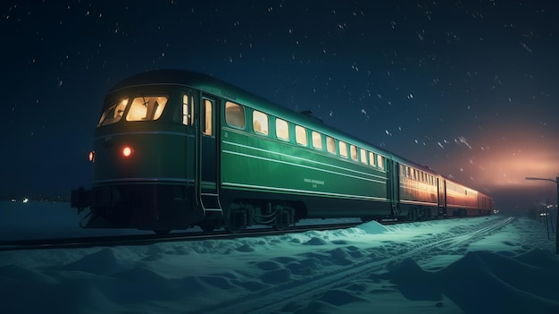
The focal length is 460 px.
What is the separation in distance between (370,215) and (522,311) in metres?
15.9

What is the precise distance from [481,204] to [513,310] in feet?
199

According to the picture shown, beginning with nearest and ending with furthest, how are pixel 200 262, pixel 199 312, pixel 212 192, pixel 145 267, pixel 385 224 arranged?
1. pixel 199 312
2. pixel 145 267
3. pixel 200 262
4. pixel 212 192
5. pixel 385 224

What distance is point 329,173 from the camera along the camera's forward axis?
51.7ft

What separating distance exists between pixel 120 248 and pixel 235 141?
4.33 meters

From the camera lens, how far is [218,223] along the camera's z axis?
11.5 m

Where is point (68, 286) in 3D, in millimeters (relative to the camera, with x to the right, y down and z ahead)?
(-2079, 1275, 4574)

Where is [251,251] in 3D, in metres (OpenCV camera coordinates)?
(-0.52, 1.74, 8.56)

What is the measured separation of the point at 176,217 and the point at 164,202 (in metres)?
0.40

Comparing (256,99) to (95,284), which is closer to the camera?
(95,284)

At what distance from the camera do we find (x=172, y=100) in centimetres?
1022

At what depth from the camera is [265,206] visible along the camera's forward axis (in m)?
12.9

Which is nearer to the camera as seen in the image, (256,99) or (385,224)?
(256,99)

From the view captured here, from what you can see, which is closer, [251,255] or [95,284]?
[95,284]

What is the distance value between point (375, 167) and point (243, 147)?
10437mm

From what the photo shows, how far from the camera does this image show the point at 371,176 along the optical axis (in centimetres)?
1998

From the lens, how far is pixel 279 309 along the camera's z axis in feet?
14.3

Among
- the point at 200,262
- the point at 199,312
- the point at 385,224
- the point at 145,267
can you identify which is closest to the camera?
the point at 199,312

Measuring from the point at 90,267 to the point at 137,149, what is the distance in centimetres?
448

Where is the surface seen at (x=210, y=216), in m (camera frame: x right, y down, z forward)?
(-1.56, 1.33, 10.49)

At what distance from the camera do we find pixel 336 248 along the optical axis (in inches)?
336

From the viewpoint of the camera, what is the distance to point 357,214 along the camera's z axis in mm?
18391

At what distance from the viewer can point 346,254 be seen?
807 centimetres
